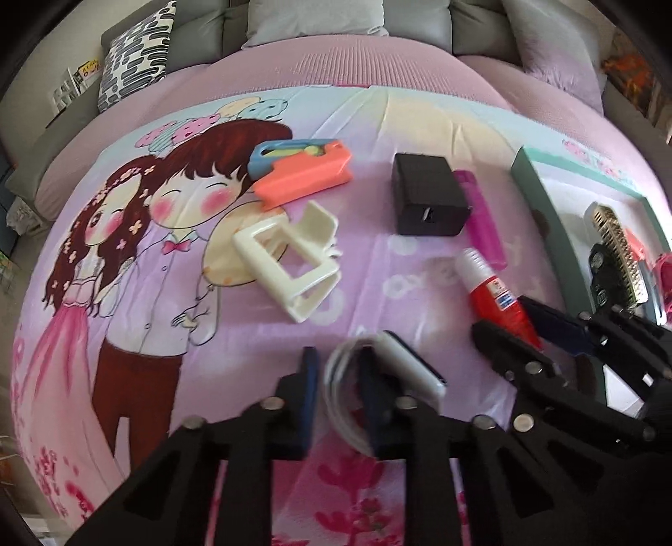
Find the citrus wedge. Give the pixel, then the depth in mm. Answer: I'd need a view that shows the citrus wedge, and this one doesn't.
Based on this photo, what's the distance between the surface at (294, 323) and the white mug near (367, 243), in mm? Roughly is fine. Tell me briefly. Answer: This image doesn't seem to have a white mug in it.
